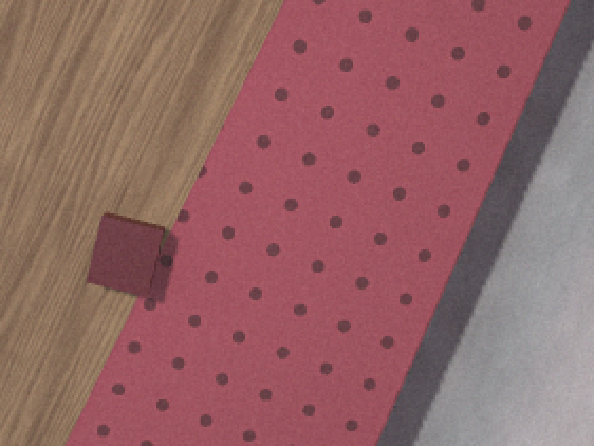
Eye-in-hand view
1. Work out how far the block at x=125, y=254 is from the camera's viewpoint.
I'd say 367 millimeters.
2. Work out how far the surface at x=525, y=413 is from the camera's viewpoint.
I'd say 385 millimeters.
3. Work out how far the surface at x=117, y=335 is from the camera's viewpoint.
I'd say 388 millimeters.
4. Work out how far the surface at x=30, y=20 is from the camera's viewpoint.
I'd say 363 millimeters.
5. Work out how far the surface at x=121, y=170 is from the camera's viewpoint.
I'd say 377 millimeters.
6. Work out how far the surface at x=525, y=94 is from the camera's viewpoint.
I'd say 396 millimeters.
